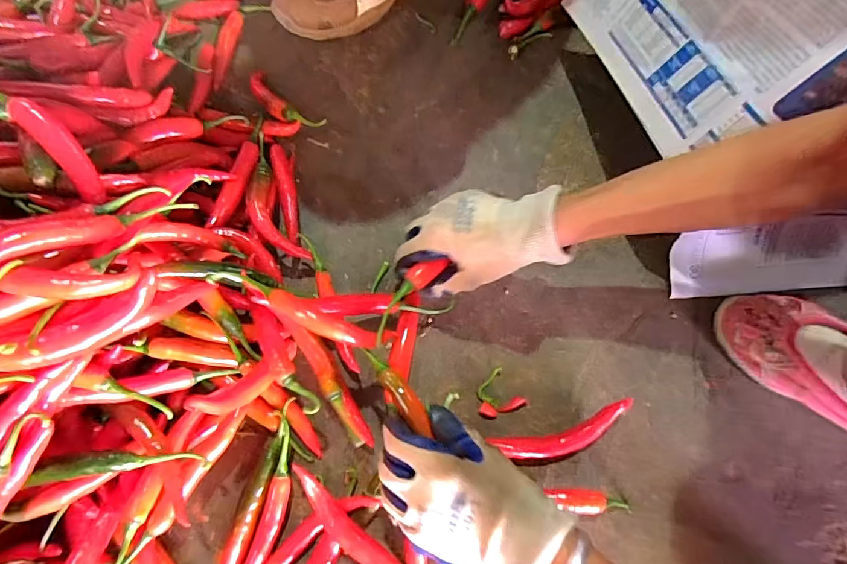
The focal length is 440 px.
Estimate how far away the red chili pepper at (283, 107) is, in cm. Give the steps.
Opposite edges: (250, 76), (319, 127)
Actual size: about 9.3 cm
Apparent size = sqrt((319 - 250)^2 + (127 - 76)^2) = 86 px
Distance = focal length * actual size / apparent size = 440 * 9.3 / 86 = 47.6 cm
